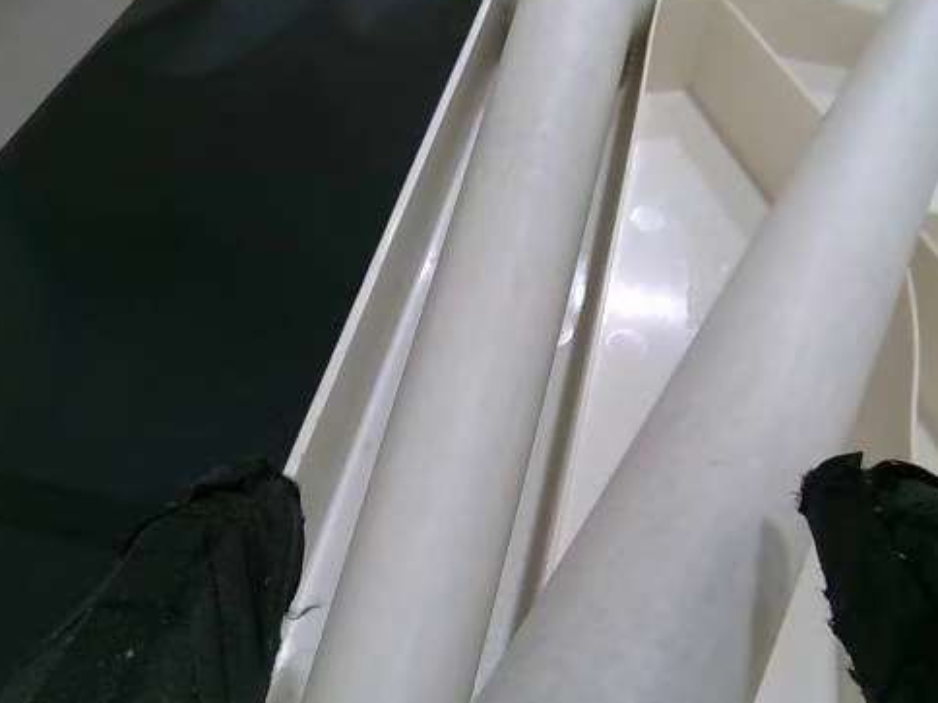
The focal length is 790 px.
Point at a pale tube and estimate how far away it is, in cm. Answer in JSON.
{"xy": [392, 678], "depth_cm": 12.0}
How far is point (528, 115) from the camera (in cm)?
18.2
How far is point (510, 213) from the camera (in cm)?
16.5
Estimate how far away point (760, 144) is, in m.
0.216
